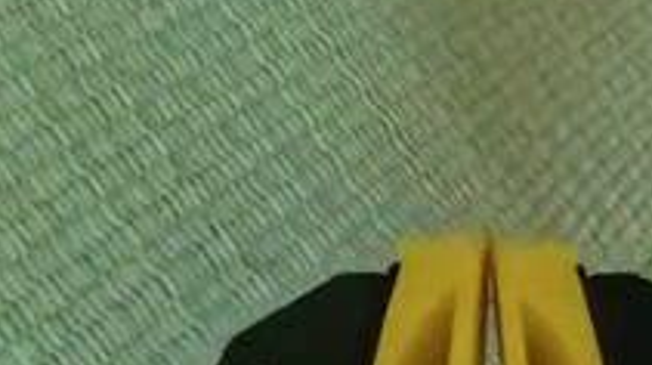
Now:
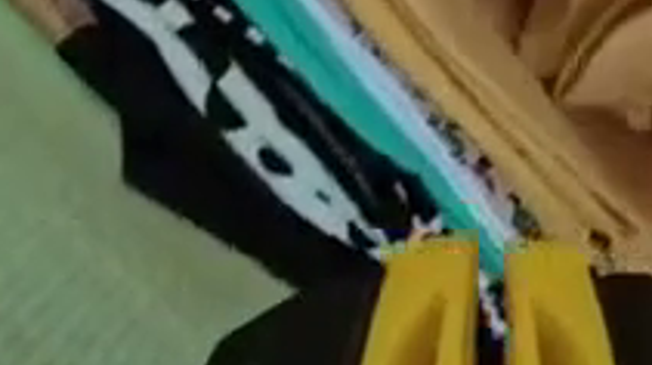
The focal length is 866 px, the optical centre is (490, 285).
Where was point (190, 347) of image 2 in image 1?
out of view
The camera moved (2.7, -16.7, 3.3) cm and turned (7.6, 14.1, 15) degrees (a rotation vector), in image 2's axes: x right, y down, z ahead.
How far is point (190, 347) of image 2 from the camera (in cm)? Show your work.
Same point in image 1: out of view, so can't triangulate
Estimated depth ~ 34.6 cm
